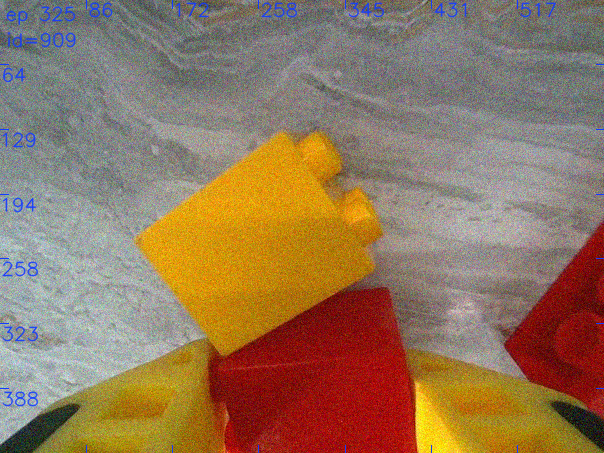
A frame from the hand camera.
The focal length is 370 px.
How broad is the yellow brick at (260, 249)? 3.8 cm
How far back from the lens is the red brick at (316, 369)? 7.3 cm
